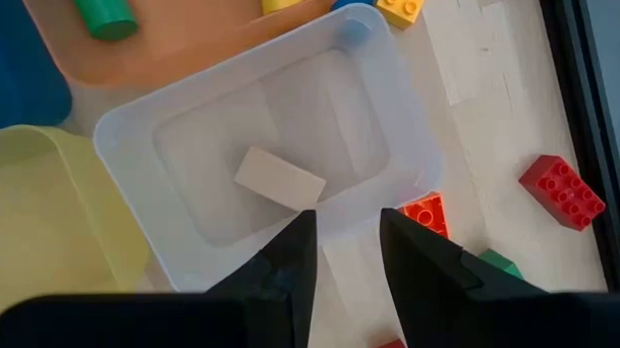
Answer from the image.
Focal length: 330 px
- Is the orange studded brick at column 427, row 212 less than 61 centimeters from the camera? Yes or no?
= Yes.
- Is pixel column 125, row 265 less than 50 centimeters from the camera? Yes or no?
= Yes.
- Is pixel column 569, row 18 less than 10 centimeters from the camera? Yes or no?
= No.
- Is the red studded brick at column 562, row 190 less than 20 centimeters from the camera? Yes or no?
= No.
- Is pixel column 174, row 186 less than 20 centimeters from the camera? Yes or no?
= No.
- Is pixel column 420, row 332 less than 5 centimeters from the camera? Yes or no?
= No.
